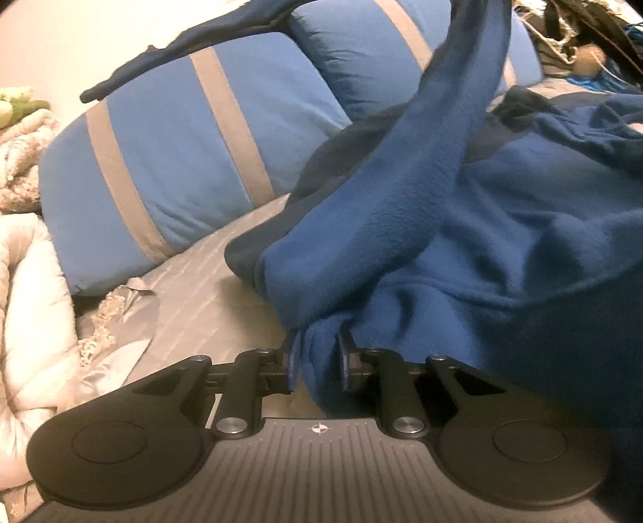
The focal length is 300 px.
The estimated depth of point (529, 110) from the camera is 12.5 in.
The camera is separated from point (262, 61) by 16.0 in.
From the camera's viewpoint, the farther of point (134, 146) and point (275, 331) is point (134, 146).
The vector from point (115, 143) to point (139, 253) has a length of 7.2 in.
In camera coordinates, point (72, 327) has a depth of 12.3 in.
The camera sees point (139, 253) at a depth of 16.2 in.
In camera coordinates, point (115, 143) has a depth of 14.2 in.
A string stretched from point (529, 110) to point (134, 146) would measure 24.1 in.
